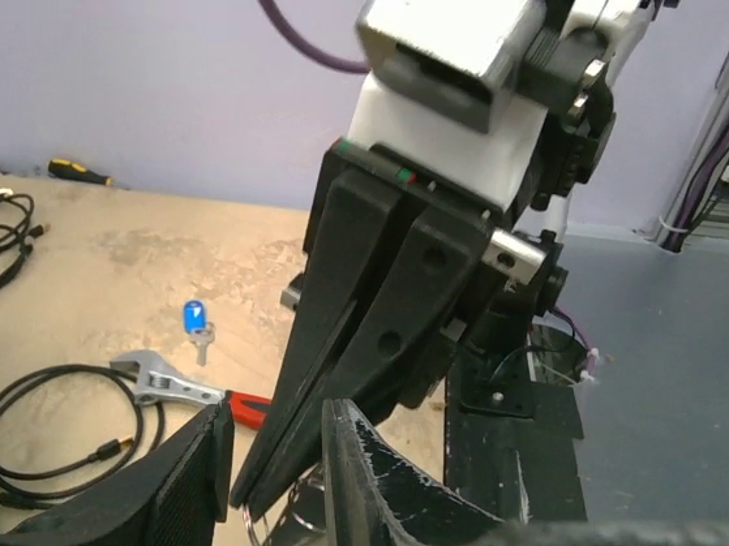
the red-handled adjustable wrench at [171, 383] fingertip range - 40.6 centimetres
